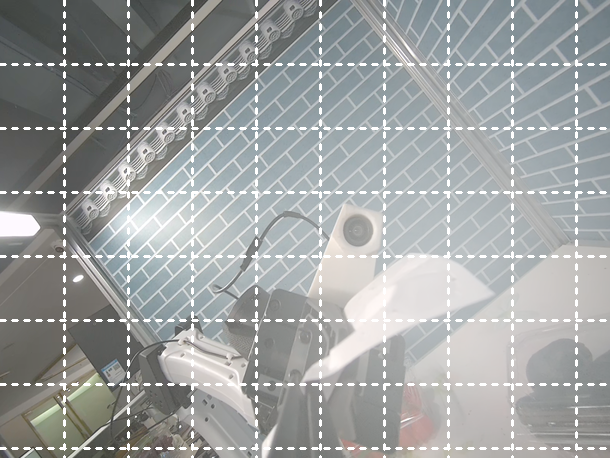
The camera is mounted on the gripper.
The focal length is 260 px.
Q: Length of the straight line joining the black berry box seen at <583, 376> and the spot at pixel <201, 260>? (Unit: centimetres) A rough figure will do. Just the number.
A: 77
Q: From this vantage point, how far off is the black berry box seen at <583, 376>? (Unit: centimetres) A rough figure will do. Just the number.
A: 32
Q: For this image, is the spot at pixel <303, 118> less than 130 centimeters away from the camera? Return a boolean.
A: true
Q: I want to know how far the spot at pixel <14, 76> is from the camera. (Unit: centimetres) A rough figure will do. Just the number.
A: 159
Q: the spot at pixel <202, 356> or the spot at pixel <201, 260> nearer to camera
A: spot at pixel <202, 356>
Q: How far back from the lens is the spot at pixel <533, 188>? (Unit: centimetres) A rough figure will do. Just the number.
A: 66
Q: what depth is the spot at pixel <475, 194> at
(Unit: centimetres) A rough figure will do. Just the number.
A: 70
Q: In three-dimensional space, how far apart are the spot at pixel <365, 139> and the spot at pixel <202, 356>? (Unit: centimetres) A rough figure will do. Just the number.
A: 62
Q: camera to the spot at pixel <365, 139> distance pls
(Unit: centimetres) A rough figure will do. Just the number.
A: 72
